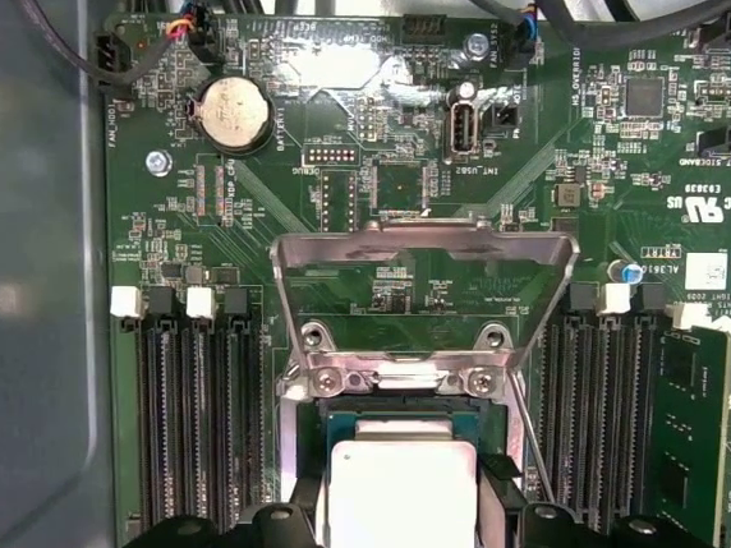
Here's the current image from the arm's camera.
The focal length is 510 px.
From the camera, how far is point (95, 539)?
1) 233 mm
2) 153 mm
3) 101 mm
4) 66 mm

2)

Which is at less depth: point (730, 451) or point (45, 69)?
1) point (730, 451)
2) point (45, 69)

2)

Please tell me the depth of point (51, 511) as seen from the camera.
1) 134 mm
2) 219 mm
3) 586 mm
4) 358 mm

1)

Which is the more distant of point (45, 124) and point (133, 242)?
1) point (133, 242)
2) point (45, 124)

1)

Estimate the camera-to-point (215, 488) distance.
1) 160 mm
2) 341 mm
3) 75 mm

1)

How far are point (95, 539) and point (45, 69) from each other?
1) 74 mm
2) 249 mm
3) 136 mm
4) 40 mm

3)

